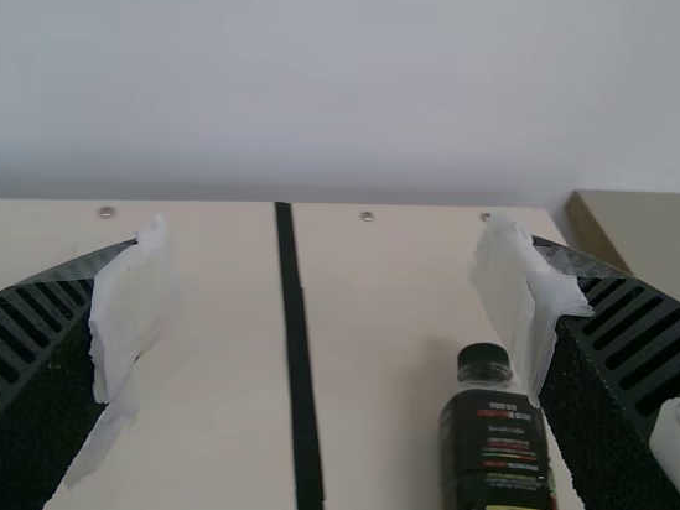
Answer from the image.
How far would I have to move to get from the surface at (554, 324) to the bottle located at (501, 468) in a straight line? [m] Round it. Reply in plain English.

Roughly 0.24 m.

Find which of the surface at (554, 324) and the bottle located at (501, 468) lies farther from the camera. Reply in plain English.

The bottle located at (501, 468) is farther.

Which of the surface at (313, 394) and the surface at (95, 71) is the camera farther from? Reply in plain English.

It's the surface at (95, 71).

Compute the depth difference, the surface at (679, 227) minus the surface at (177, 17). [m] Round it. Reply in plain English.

0.16 m farther.

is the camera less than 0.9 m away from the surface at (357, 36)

yep

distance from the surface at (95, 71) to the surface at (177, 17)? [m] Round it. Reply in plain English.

Best guess: 0.09 m.

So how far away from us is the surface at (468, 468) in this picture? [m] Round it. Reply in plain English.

Around 0.29 m.

